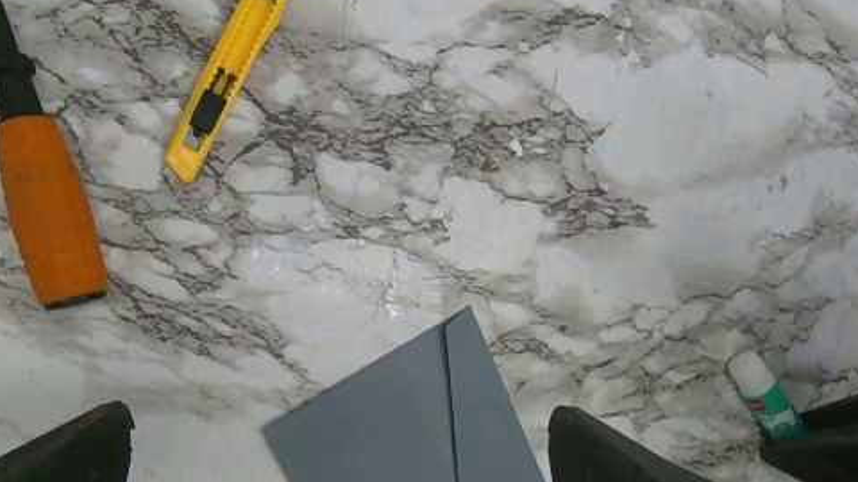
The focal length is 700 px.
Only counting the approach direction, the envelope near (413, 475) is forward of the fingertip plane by 7 centimeters.
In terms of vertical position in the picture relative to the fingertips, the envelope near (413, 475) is further down.
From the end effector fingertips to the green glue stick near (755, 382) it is 33 centimeters.
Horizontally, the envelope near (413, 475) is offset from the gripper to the right.
